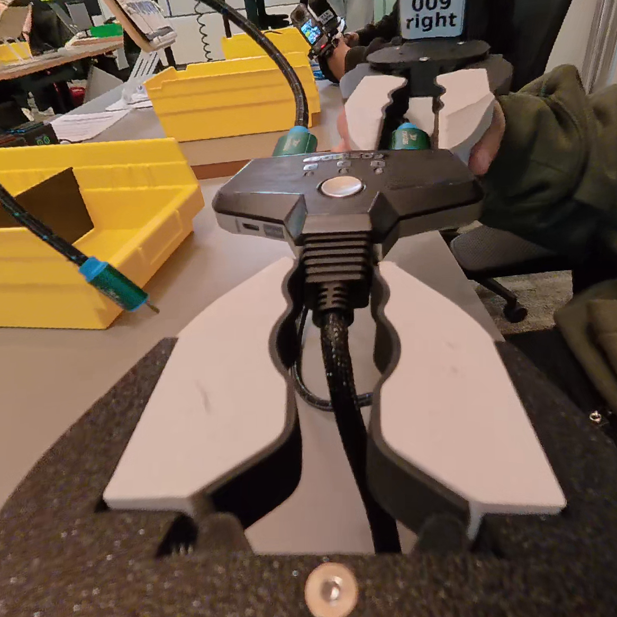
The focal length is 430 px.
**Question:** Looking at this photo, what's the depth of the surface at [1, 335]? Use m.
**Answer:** 0.391 metres

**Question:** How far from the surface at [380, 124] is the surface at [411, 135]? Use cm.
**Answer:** 1.8 centimetres

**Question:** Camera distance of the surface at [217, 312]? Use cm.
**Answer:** 10.3 centimetres

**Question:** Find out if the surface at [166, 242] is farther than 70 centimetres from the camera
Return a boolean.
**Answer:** false

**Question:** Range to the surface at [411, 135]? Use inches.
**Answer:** 7.2 inches

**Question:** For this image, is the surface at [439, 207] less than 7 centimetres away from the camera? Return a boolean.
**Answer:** false

